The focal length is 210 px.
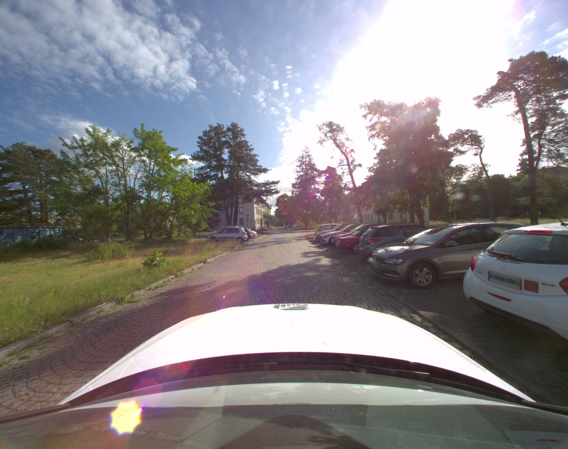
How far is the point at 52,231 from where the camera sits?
55.4ft

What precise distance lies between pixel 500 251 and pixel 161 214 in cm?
1986

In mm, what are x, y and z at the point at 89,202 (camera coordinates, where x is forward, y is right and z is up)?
(16704, -15631, 1644)

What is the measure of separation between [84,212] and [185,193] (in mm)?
8004

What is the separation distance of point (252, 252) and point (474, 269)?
10.2 m

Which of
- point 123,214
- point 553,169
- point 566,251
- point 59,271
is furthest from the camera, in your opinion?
point 553,169

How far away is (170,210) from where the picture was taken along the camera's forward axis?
57.5 feet

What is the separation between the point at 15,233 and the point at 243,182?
2721 centimetres

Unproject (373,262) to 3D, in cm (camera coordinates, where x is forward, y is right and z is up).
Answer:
(584, 235, -106)

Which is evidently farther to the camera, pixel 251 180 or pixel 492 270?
pixel 251 180

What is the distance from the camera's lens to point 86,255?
38.7 ft

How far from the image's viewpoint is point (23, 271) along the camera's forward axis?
8210 mm

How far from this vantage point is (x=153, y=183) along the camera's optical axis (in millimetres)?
16993

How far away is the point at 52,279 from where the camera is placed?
6.62 metres

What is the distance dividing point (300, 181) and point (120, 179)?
1868 inches

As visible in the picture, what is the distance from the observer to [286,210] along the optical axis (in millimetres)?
75386

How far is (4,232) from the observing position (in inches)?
548

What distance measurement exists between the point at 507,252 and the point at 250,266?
6.76 metres

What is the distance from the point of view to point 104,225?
1885 cm

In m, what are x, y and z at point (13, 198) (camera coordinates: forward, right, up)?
(37.42, -48.27, 4.26)

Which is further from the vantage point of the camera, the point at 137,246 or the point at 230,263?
the point at 137,246

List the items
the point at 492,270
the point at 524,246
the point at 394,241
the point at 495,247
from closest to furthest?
the point at 524,246 → the point at 492,270 → the point at 495,247 → the point at 394,241

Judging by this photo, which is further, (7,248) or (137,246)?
(137,246)
